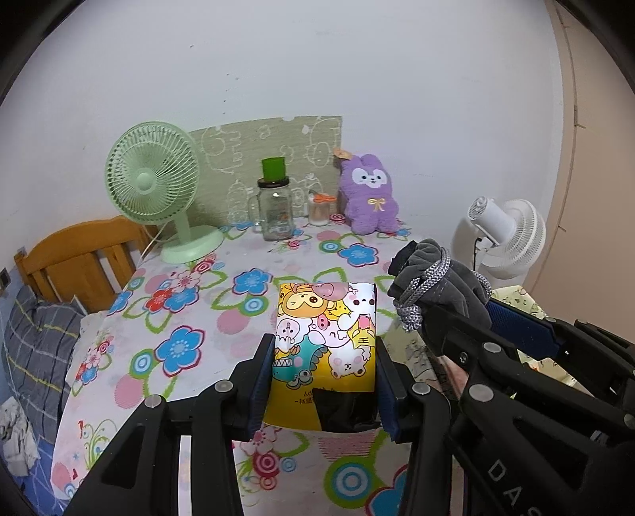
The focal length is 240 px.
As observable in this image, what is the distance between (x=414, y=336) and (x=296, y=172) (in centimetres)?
55.1

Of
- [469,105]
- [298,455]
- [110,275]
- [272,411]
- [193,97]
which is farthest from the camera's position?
[110,275]

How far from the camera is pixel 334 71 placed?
1.501 feet

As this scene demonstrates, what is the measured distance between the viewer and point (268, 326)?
344mm

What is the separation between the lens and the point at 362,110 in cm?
53.1

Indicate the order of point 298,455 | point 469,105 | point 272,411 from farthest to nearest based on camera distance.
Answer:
point 469,105, point 298,455, point 272,411

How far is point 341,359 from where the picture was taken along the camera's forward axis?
0.099 metres

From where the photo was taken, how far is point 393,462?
18.2 cm

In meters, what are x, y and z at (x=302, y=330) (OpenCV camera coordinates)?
(-0.008, 0.023, 0.106)

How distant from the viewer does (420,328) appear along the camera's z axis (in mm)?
114

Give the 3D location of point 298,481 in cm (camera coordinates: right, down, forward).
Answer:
(-2.1, 19.3, 17.1)

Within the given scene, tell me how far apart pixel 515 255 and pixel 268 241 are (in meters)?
0.702

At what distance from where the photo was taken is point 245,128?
0.518m

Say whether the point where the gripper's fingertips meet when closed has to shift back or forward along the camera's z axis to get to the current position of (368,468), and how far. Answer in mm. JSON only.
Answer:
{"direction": "forward", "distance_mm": 50}

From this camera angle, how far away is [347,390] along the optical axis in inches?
3.57

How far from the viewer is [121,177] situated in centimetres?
32.2

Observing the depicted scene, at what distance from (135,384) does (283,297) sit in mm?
302

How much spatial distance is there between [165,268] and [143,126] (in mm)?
318

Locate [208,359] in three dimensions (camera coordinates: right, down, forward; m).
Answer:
(-0.149, 0.109, 0.291)

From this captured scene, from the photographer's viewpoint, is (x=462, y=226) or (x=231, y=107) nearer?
(x=231, y=107)

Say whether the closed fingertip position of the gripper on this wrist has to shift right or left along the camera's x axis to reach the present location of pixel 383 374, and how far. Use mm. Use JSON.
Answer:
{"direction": "right", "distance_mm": 25}

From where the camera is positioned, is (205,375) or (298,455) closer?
(298,455)

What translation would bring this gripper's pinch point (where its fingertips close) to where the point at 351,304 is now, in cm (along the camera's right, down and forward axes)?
(1.5, -2.2, -1.5)

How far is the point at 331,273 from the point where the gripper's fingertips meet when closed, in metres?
0.321

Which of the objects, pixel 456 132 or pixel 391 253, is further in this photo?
pixel 456 132

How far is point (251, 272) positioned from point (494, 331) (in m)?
0.417

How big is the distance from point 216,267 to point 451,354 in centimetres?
47.5
